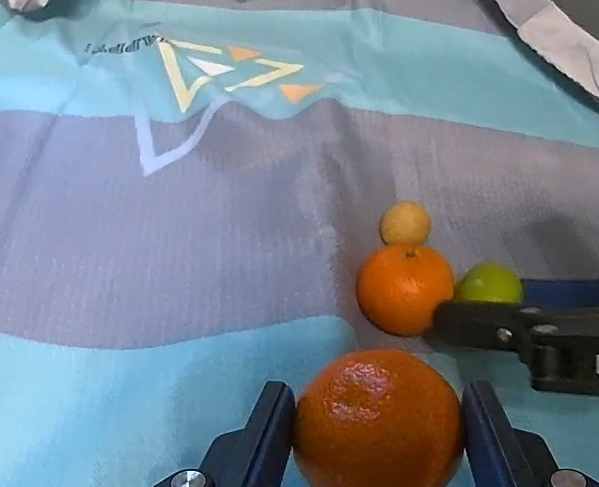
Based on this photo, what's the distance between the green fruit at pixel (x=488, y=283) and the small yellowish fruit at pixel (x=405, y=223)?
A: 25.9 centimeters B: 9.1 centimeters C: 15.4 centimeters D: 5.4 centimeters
D
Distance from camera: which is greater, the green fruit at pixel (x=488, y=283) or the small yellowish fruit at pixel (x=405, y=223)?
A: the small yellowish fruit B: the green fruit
A
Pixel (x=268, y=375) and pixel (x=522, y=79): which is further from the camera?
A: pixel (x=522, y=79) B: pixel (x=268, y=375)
A
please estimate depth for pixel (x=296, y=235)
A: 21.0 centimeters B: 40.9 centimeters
A
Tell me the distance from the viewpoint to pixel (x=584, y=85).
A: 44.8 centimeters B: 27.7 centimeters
A
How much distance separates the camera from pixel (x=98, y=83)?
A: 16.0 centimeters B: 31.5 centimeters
B
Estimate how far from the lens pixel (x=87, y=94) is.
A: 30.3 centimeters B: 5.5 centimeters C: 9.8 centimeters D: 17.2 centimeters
A
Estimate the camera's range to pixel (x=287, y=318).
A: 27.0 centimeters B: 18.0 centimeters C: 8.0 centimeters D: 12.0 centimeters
B
